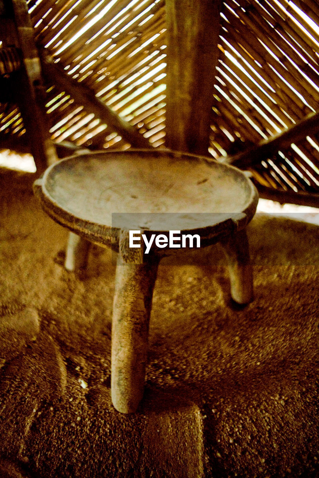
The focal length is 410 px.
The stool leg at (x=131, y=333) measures 5.1 centimetres across.
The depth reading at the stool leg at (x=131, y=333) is 58.2 centimetres.
